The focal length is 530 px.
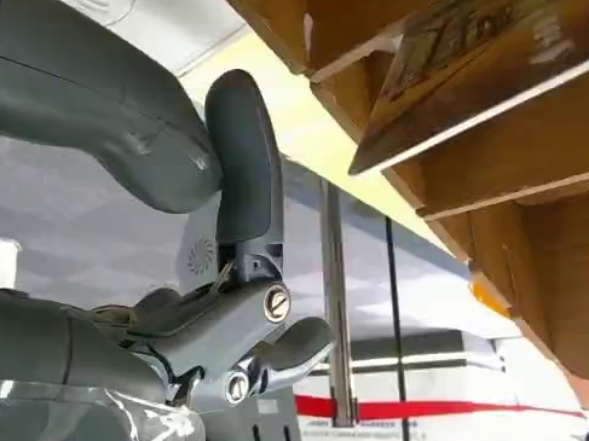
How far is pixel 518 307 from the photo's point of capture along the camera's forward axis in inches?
6.74

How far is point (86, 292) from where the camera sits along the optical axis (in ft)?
12.41

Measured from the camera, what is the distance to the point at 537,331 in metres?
0.18

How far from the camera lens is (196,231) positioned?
1.32 m

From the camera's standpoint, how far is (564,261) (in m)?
0.19

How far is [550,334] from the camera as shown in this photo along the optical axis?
186 millimetres
